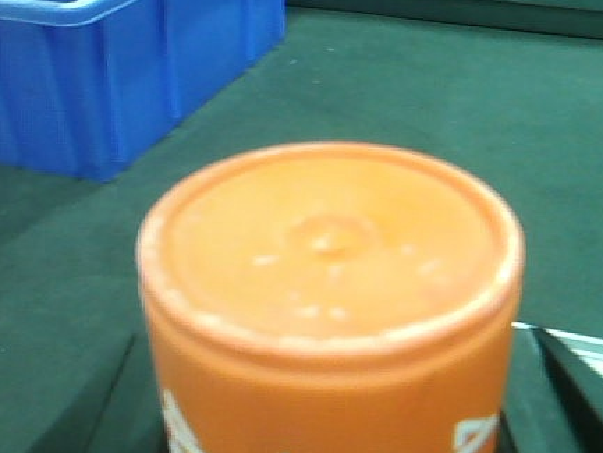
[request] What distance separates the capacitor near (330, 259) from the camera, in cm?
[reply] Maybe 7.5 cm.
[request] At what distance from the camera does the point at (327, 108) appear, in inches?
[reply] Around 31.4 in.
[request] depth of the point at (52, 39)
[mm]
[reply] The point at (52, 39) sits about 578 mm away.
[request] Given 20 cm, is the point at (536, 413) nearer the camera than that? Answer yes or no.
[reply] Yes.
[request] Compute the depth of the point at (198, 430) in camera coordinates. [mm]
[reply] Looks like 75 mm.
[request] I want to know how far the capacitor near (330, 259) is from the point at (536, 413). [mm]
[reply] About 34 mm.
